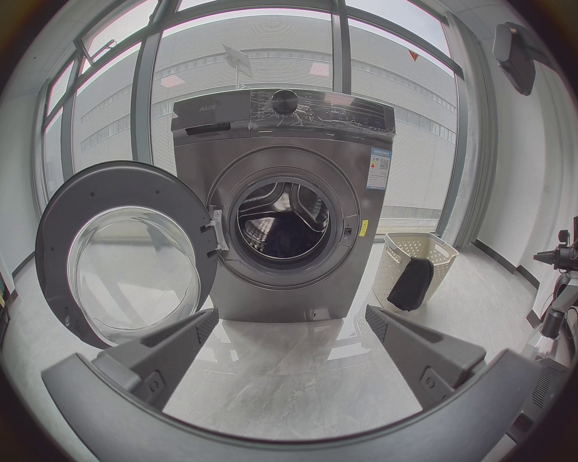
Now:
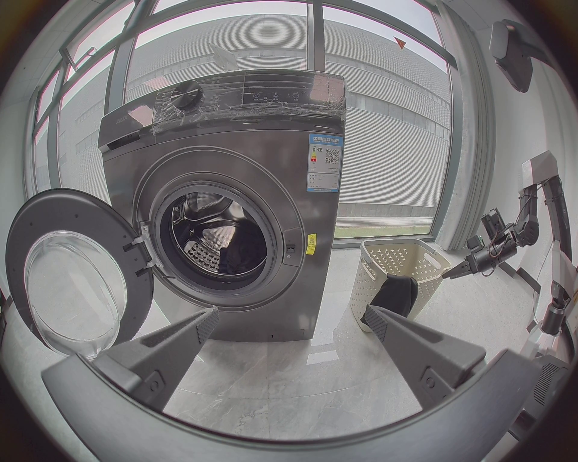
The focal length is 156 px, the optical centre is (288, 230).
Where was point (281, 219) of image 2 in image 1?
[345, 207]
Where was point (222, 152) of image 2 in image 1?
[310, 153]
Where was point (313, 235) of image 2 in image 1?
[366, 221]
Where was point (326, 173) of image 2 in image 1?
[379, 176]
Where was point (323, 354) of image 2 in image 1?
[356, 330]
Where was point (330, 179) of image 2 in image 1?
[381, 180]
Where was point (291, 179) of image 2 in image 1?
[357, 178]
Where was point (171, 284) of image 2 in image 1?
[230, 266]
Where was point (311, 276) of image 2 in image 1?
[358, 255]
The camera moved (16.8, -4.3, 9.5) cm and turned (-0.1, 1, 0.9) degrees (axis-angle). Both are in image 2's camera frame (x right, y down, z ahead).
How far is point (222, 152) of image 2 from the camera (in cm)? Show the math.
Match in image 1: (310, 153)
Lens distortion: too large to triangulate
Depth by eye ≈ 26.1 cm
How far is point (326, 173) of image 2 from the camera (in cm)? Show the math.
Match in image 1: (379, 176)
Lens distortion: too large to triangulate
Depth by eye ≈ 28.9 cm
